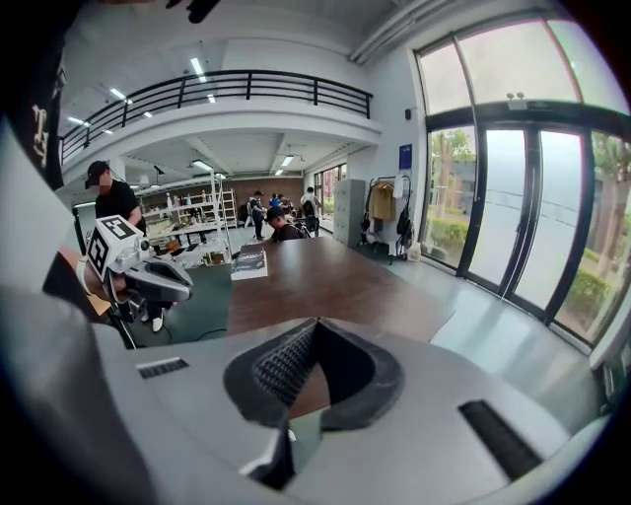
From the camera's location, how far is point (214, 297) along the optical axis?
6.125 feet

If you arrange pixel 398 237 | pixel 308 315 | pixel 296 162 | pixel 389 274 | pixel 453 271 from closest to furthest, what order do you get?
pixel 308 315, pixel 389 274, pixel 453 271, pixel 398 237, pixel 296 162

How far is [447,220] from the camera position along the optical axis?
2.17 m

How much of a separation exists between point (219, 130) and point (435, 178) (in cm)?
401.9

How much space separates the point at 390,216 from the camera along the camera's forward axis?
2922mm

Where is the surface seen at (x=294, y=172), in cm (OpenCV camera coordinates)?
(-84.4, -295.7, 523.6)

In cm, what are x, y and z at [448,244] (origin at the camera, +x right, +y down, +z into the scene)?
(241.1, -11.3, 222.1)

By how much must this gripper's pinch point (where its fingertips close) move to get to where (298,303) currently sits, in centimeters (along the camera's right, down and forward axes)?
(-6.6, 15.9, 46.8)

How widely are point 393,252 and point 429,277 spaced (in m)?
0.76

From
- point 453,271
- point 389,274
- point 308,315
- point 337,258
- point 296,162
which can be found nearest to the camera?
point 308,315

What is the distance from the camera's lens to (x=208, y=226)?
256.7 cm

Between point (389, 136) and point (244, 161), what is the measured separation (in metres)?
4.72

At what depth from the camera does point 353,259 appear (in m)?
0.97

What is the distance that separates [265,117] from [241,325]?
10.247ft

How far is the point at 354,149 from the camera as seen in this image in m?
3.67

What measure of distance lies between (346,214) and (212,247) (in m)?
3.31

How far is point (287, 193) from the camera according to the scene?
535.5cm

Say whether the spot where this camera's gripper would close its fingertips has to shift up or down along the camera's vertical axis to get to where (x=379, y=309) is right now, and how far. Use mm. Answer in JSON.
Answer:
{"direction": "down", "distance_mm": 177}

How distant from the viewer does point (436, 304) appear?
529 millimetres

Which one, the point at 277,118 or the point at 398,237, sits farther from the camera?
the point at 398,237

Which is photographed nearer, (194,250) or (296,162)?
(194,250)

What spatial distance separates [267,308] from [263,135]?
4019 mm

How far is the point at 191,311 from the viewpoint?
5.075ft

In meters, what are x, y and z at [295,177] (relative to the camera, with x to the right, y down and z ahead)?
(-0.798, -2.741, 5.227)

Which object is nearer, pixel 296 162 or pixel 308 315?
pixel 308 315

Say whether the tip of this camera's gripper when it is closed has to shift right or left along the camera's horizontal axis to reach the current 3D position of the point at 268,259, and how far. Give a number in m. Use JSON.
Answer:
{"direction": "left", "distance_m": 0.311}

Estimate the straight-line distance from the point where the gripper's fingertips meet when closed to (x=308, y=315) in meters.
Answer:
0.45
